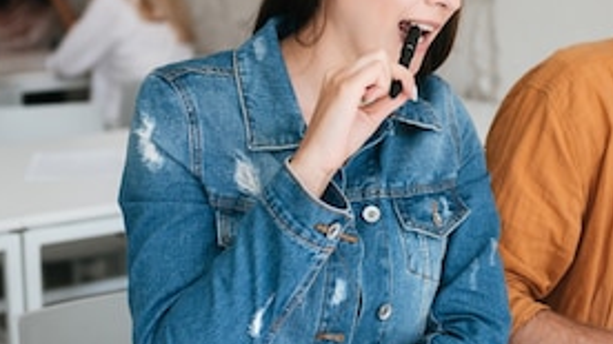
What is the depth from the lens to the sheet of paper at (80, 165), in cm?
282.2
